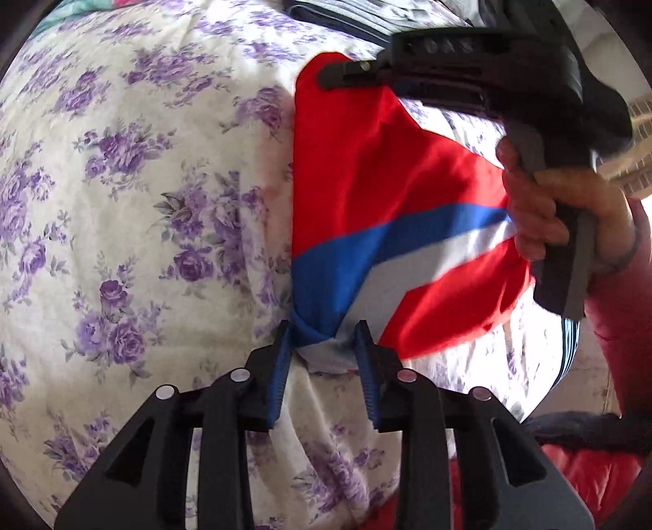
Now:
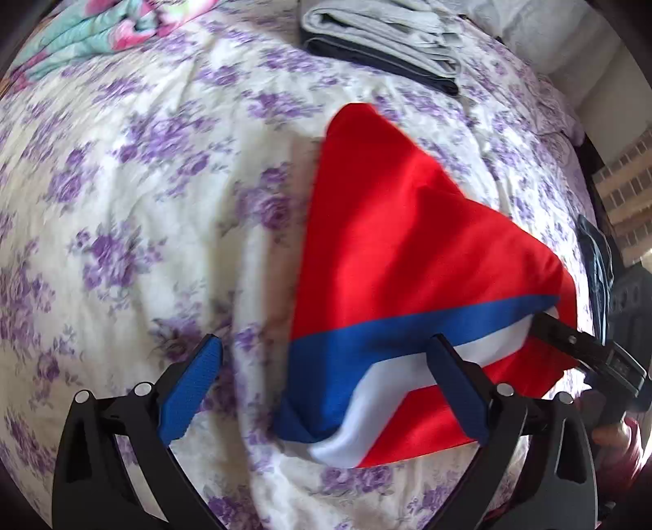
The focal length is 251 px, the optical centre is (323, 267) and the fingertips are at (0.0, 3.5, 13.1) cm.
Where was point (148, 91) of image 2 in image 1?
[153, 35]
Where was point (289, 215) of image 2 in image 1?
[281, 120]
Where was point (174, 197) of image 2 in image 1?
[181, 106]
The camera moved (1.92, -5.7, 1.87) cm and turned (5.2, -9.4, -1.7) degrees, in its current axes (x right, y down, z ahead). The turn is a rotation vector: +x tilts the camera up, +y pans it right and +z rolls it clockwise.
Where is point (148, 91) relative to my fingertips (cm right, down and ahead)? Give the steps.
Same point in image 1: (153, 35)
Lens distortion: too large to triangulate
Depth ≈ 13.4 cm
Right of the camera ≈ -15.0 cm
Down from the camera ≈ -15.1 cm
From the fingertips = (right, down, depth) − fingertips = (-15.0, -15.1, 13.4) − (0.0, 3.5, 13.1) = (-15.0, -18.6, 0.3) cm
Between the fingers? no
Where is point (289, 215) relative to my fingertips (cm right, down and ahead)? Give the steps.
Same point in image 1: (281, 120)
Lens distortion: too large to triangulate
Depth ≈ 14.3 cm
Right of the camera ≈ -2.0 cm
Down from the camera ≈ -3.1 cm
From the fingertips = (right, down, depth) − fingertips = (-2.0, -3.1, 14.3) − (0.0, 3.5, 13.1) = (-2.0, -6.6, 1.2) cm
Between the fingers? no
